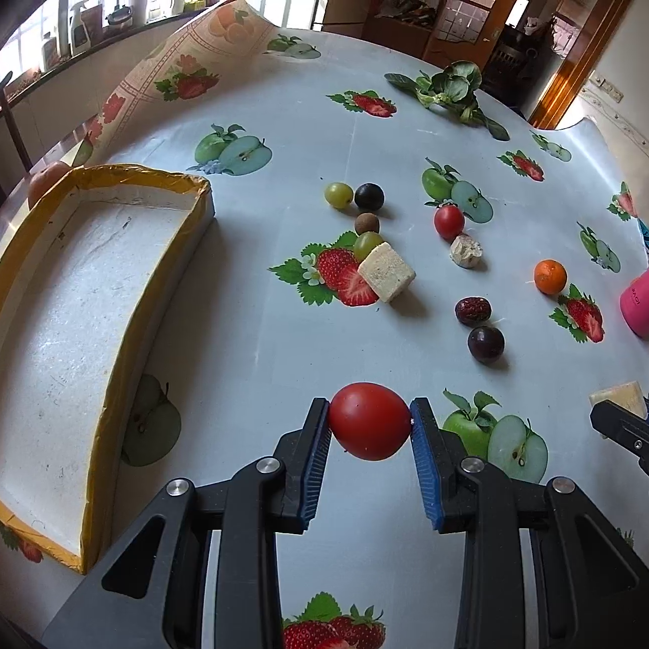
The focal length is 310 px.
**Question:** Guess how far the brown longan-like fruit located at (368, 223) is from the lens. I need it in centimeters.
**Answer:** 24.4 centimeters.

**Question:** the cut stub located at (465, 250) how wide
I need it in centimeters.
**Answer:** 3.1 centimeters.

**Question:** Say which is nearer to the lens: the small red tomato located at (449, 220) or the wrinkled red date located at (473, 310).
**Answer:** The wrinkled red date.

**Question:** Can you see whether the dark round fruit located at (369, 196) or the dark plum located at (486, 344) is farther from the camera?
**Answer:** The dark round fruit.

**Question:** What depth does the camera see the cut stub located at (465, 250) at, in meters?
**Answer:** 0.264 meters.

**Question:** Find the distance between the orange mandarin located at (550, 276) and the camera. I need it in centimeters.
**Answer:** 26.2 centimeters.

